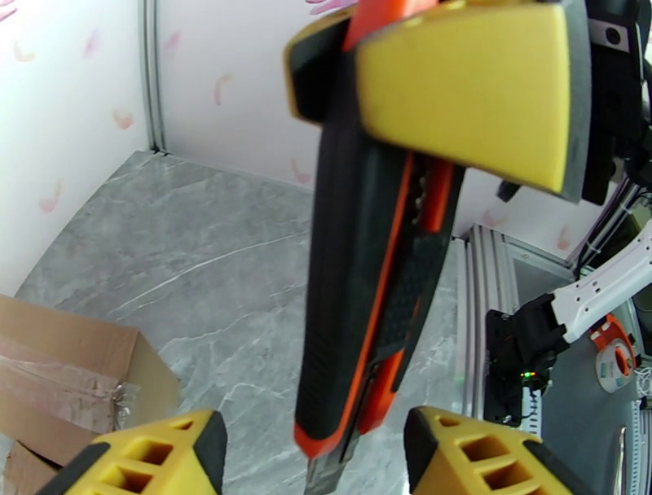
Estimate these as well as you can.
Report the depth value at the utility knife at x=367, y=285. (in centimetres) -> 6.5cm.
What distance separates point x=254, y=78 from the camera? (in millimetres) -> 565mm.
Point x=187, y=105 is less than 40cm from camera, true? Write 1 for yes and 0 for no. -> 0
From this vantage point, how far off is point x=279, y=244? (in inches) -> 21.5in.
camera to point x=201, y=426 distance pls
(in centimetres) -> 7.5cm.
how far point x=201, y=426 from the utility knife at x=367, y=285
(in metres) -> 0.055m.
